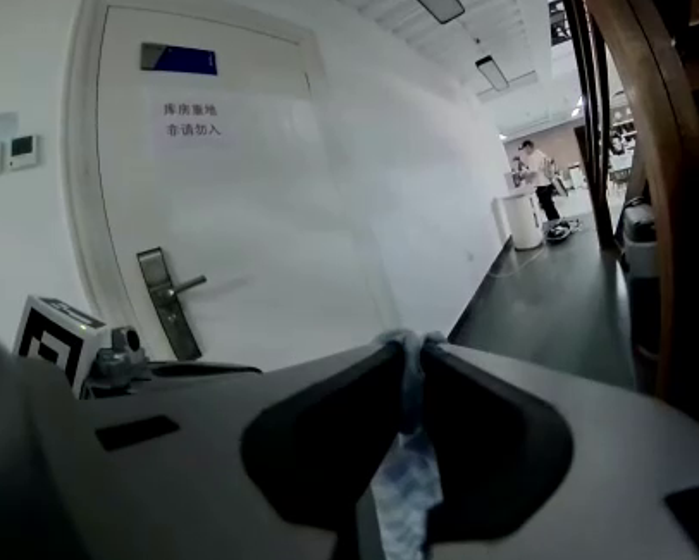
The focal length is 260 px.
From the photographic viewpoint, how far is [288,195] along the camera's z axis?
0.99 metres

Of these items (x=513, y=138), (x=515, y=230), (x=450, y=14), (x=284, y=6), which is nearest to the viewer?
(x=284, y=6)

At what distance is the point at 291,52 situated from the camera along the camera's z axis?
0.97 meters

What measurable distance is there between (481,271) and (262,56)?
2.40m

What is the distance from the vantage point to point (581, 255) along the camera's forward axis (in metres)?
1.95

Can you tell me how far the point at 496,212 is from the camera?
295.9 cm

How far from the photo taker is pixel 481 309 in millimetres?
2023

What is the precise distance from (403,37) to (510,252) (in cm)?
280.2

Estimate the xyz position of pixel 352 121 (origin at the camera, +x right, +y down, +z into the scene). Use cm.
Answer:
(-1.8, -84.3, 124.3)

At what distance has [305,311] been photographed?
3.401ft

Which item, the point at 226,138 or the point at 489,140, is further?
the point at 489,140

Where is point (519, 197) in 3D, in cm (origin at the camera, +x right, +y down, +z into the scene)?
(202.1, -93.6, 256.6)

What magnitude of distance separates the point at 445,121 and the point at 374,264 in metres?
1.87

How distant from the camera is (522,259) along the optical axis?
8.360 ft

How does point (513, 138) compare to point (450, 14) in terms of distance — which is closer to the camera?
point (450, 14)

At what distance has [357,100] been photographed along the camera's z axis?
1274 millimetres

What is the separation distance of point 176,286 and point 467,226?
2234mm

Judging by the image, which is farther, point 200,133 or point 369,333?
point 369,333

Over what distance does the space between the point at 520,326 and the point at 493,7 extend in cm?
271.0

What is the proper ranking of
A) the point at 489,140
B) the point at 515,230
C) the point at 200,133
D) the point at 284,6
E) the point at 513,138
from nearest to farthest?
the point at 200,133
the point at 284,6
the point at 515,230
the point at 489,140
the point at 513,138

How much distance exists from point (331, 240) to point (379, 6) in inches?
71.20

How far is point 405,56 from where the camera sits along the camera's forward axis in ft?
5.62

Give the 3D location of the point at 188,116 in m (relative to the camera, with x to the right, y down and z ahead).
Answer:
(-0.566, -0.498, 0.723)
